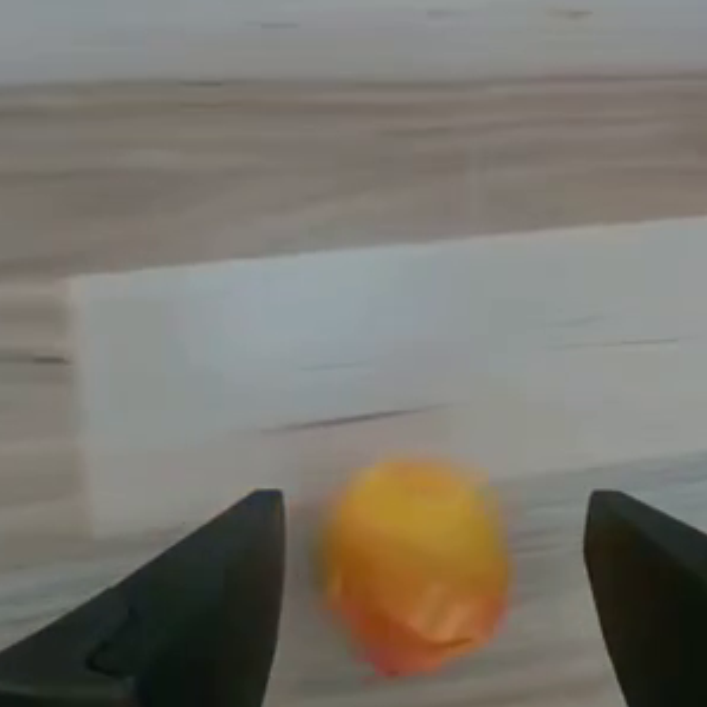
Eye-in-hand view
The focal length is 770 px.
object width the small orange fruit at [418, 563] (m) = 0.03
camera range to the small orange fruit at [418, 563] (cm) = 12
